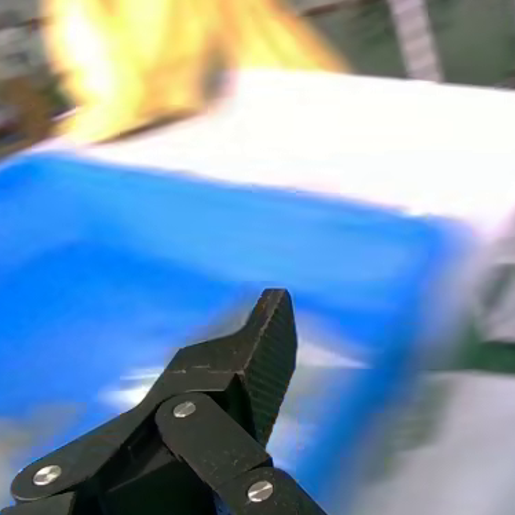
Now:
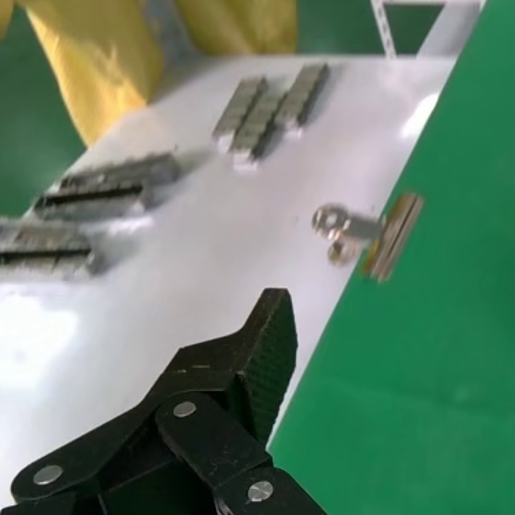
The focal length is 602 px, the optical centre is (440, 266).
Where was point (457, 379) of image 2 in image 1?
out of view
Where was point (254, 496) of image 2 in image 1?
on the gripper
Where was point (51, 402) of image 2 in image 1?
out of view
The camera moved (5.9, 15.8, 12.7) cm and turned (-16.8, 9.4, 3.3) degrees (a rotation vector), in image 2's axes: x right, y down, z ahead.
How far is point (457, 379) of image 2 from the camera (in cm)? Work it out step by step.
In image 1: out of view, so can't triangulate
Depth by eye ≈ 32.0 cm
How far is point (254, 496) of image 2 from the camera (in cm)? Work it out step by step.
In image 1: it moves with the camera, so can't triangulate
Depth by eye ≈ 8.6 cm
